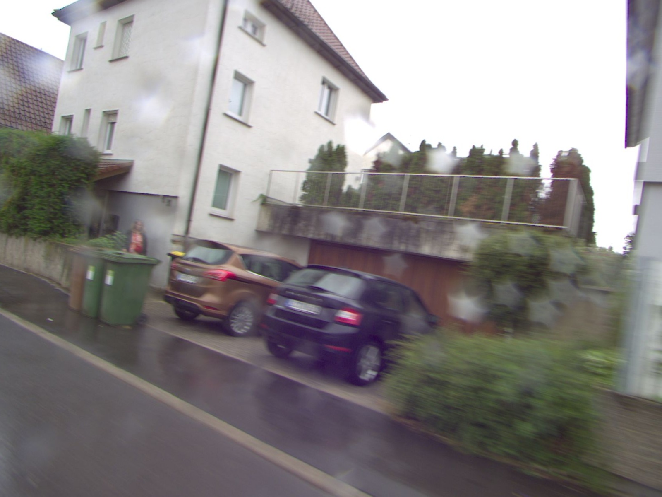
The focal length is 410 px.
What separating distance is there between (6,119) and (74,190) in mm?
14869

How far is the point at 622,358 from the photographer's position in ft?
11.3

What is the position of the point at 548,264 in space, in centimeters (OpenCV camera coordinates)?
(288, 20, 522)

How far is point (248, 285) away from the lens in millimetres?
7273

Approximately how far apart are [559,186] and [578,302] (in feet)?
12.7

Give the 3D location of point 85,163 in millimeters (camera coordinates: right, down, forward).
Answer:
(-5402, -1798, 9465)

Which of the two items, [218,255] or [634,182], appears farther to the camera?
[218,255]

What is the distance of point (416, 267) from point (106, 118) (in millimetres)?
10634

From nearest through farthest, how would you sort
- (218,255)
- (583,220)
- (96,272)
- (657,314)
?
(657,314)
(96,272)
(218,255)
(583,220)

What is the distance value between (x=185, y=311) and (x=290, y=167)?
7253 mm

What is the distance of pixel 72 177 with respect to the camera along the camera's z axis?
31.1 ft

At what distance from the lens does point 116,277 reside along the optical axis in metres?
6.36

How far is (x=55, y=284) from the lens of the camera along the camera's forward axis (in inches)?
339

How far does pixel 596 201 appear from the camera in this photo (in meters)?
10.8

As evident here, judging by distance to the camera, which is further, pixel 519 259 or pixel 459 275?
pixel 459 275

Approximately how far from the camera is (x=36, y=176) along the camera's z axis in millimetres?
9518

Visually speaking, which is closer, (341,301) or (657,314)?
(657,314)

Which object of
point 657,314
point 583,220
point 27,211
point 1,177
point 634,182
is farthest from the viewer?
point 1,177

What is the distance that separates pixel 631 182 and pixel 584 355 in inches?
101

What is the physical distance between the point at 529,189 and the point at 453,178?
5.88 feet

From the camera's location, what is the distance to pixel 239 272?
7.12 metres

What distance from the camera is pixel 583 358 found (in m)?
3.61

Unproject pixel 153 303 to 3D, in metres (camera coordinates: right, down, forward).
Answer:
(-3.75, 1.13, 8.94)
